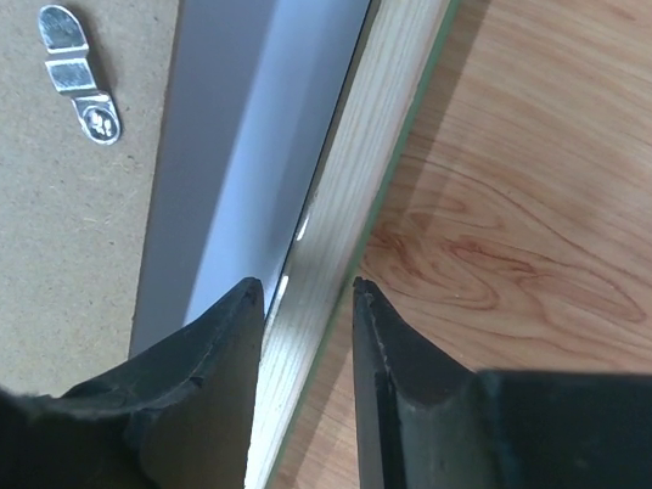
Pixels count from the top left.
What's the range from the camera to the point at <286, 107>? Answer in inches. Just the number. 5.8
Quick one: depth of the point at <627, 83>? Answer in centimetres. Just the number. 12.4
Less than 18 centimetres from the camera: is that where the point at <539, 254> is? Yes
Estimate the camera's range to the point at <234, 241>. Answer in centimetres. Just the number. 16.7
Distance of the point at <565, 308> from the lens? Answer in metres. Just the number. 0.146
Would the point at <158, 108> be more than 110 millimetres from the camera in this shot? Yes
